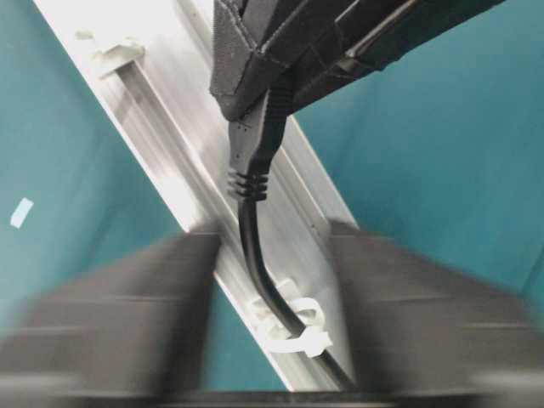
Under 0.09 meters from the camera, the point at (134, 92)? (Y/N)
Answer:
N
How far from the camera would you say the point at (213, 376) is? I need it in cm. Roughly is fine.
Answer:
24 centimeters
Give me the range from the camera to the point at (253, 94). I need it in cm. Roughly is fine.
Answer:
14 centimeters
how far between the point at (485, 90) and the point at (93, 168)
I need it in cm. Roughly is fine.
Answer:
18 centimeters
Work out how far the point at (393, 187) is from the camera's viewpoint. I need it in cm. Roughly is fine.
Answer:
25 centimeters
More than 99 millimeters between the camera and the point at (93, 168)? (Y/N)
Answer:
Y
